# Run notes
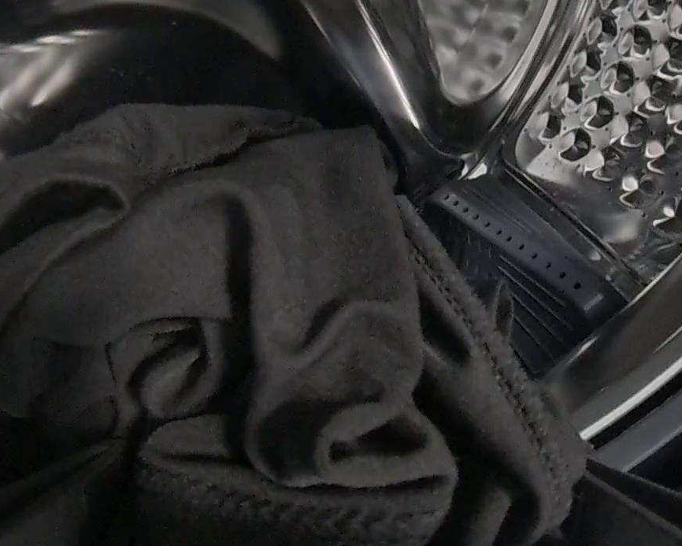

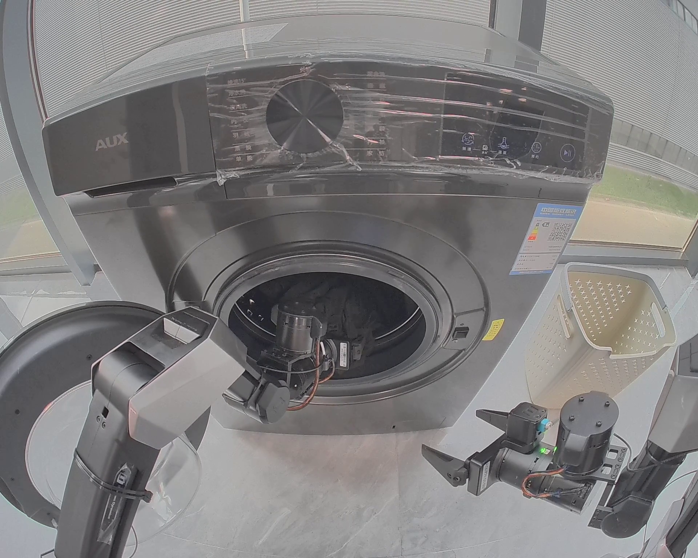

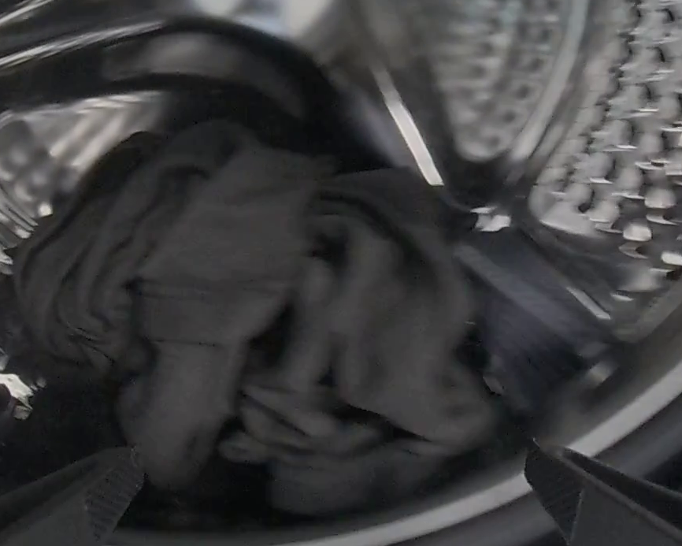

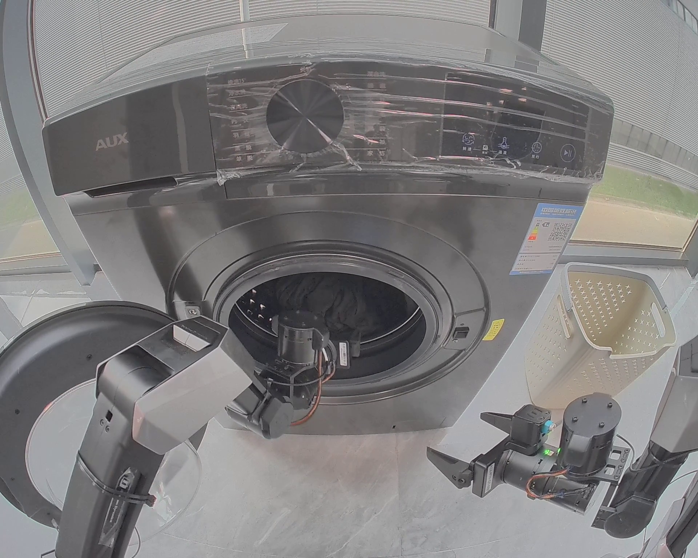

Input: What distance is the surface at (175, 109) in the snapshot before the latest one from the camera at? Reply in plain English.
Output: Roughly 22.1 cm.
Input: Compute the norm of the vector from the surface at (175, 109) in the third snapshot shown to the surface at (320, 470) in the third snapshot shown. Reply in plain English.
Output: approx 21.0 cm
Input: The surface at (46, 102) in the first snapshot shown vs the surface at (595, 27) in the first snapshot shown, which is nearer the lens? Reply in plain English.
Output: It's the surface at (46, 102) in the first snapshot shown.
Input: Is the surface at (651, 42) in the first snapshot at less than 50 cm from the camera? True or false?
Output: True
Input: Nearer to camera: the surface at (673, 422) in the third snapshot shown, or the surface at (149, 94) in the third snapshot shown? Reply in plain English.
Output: Looks like the surface at (673, 422) in the third snapshot shown.
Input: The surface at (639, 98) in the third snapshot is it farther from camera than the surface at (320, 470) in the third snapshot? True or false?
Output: True
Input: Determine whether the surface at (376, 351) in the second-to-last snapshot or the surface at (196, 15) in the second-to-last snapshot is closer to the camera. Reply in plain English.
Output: I'd say the surface at (376, 351) in the second-to-last snapshot.
